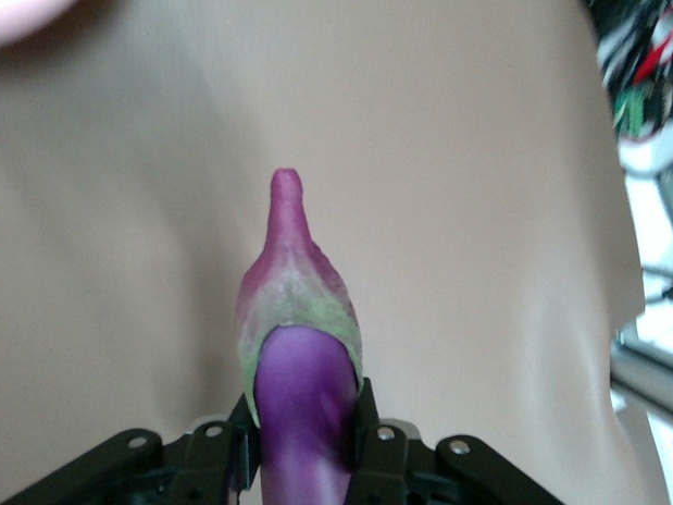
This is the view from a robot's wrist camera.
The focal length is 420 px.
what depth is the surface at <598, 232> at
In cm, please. 32.4
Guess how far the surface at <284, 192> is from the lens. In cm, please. 13.7
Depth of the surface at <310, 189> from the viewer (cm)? 26.2
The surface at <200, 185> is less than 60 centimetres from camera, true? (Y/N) Y.
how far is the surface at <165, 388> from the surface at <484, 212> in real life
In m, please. 0.242
